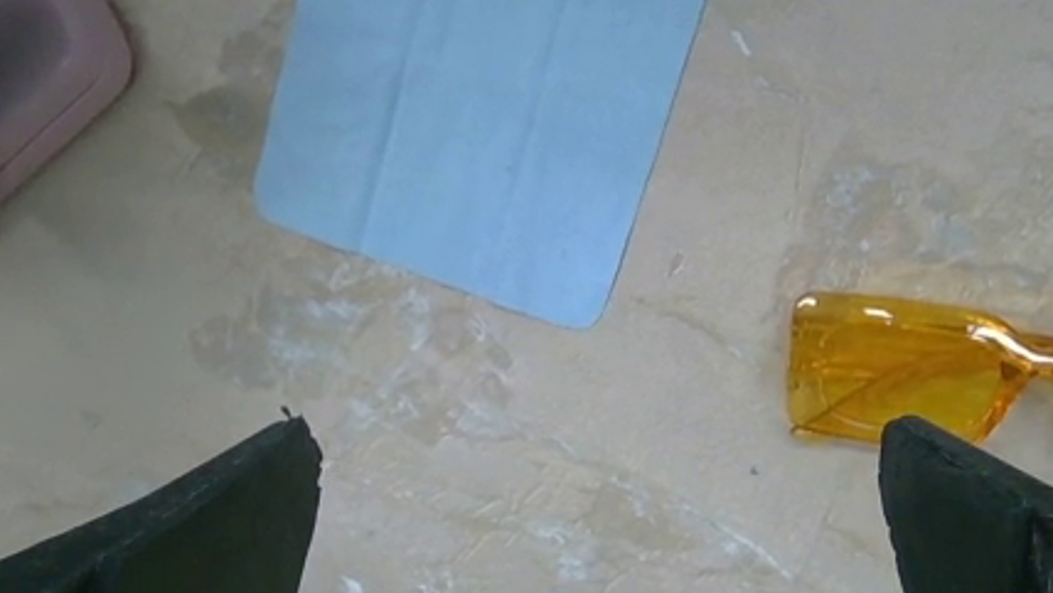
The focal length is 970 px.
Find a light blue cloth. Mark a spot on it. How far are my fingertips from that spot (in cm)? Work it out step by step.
Where the fingertips would meet: at (584, 435), depth ≈ 15.0 cm
Light blue cloth: at (495, 25), depth ≈ 32.5 cm
Forward = object depth − fingertip depth = 32.5 − 15.0 = 17.5 cm
Right of the fingertips ≈ -3.1 cm
Down from the fingertips ≈ -11.9 cm
Distance = √(forward² + right² + down²) = √(17.5² + (-3.1)² + (-11.9)²) = 21.4 cm
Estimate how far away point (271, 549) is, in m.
0.135
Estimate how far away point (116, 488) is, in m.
0.378
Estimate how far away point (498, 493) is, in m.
0.341
